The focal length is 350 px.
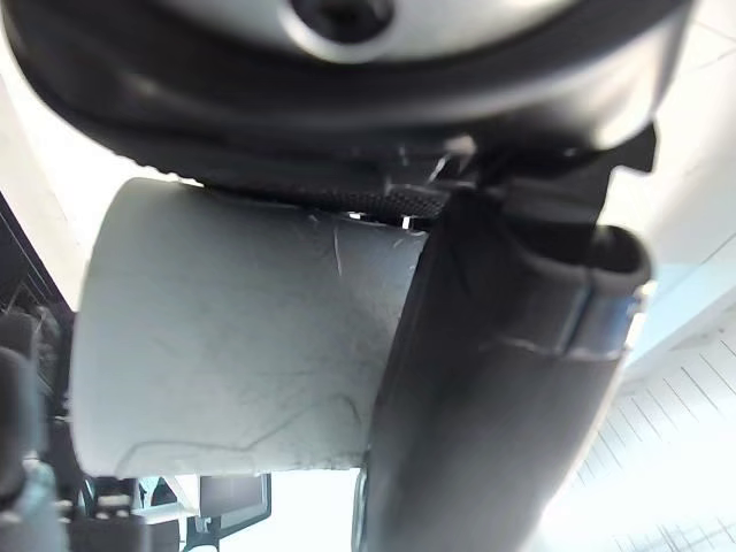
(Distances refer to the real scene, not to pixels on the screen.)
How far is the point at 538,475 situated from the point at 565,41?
0.066m

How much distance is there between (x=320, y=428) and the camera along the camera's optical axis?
0.263ft

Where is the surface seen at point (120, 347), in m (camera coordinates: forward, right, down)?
(0.073, -0.055, 0.012)

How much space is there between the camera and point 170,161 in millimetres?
60

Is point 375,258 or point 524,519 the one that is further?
point 375,258

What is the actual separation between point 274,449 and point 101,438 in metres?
0.036

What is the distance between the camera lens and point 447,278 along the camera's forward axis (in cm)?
5.8

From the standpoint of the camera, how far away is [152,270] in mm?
76

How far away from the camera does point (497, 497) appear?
0.063m

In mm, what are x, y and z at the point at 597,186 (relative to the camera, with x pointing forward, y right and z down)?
(54, 33, -16)

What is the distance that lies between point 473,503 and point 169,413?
64 millimetres

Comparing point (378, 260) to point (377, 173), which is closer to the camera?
point (377, 173)

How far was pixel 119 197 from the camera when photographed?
7.7 centimetres

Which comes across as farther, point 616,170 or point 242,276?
point 242,276

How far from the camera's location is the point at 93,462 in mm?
75

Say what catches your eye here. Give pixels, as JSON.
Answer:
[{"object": "cup", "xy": [231, 346]}]

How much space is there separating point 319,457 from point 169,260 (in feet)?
0.181

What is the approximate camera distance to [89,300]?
7.3 cm
